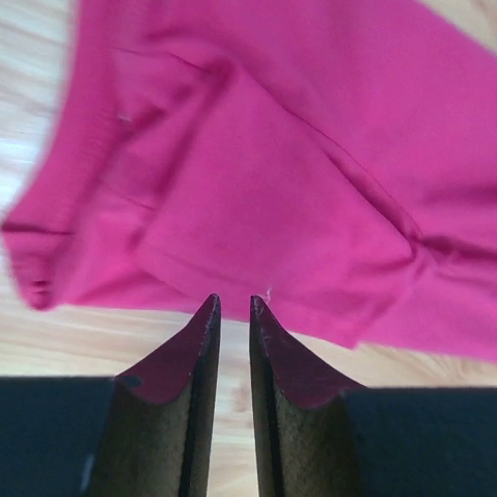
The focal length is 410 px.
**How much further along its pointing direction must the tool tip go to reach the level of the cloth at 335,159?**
approx. 11.5 cm

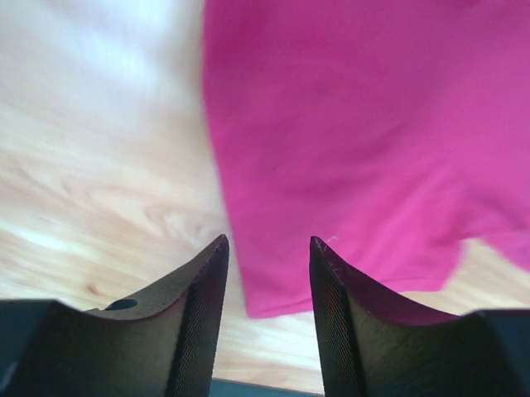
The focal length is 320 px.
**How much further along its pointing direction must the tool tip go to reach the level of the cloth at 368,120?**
approx. 5.5 cm

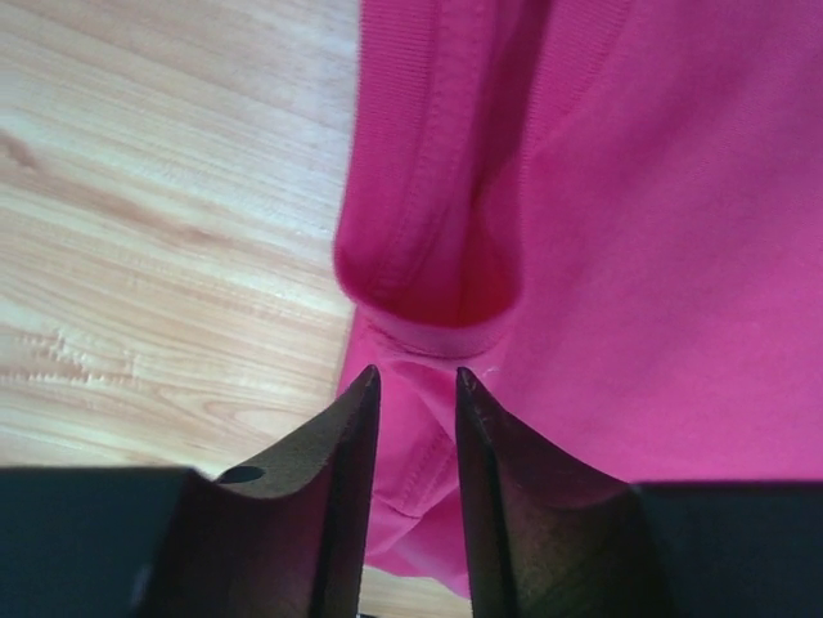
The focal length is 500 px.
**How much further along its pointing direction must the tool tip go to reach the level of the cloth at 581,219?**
approx. 3.8 cm

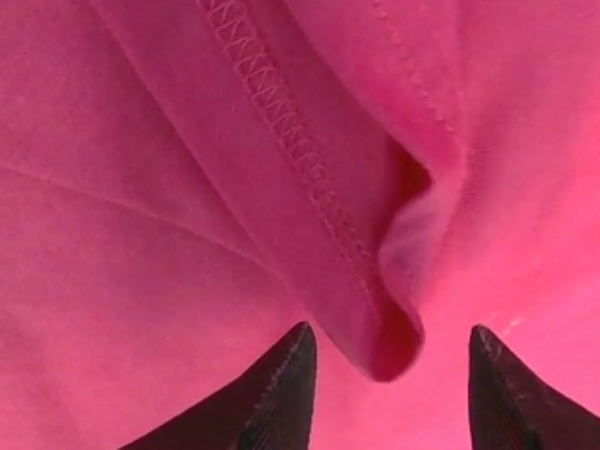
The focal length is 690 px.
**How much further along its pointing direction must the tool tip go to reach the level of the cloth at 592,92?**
approx. 4.1 cm

